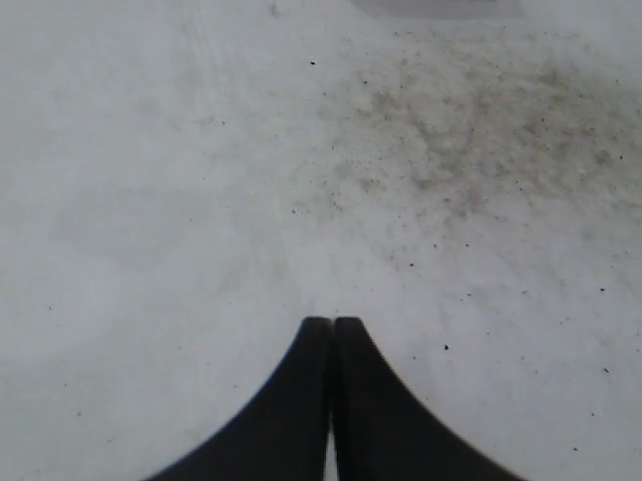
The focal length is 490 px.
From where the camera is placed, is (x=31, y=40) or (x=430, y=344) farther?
(x=31, y=40)

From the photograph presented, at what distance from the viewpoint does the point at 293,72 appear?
0.30 metres

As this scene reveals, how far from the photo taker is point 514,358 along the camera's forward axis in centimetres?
22.2

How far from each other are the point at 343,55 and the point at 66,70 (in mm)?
164

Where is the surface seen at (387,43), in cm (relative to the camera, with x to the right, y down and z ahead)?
(4.6, -12.3, 34.7)

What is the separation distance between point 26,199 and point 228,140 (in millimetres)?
95

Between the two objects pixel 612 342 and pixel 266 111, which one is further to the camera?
pixel 266 111

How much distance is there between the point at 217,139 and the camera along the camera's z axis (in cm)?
25.5

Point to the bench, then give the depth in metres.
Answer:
(150,220), 0.218 metres

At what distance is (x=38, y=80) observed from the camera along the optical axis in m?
0.25

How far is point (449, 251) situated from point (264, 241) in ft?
0.31

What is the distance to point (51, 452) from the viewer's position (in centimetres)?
16.1

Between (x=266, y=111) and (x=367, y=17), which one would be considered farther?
(x=367, y=17)

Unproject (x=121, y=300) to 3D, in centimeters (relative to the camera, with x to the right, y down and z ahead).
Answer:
(-7.8, 3.2, 19.5)

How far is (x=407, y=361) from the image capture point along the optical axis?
0.684 feet

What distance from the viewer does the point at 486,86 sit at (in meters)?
0.34

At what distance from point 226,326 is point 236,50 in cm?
17.8

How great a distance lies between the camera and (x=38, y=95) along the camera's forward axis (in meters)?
0.24
